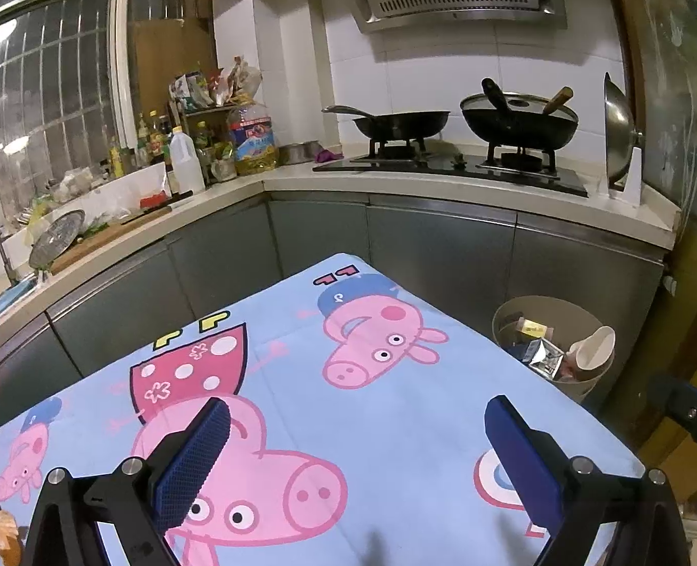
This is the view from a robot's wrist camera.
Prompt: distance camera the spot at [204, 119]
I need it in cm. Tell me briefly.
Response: Depth: 109.7 centimeters.

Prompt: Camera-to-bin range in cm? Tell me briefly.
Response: I'd say 48.7 centimeters.

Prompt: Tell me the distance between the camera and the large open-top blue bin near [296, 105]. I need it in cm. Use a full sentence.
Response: I don't see the large open-top blue bin anywhere in the frame.

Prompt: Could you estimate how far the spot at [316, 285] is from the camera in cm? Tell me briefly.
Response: Roughly 52.7 centimeters from the viewpoint.

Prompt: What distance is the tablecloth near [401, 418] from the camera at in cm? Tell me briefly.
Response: Roughly 29.7 centimeters.

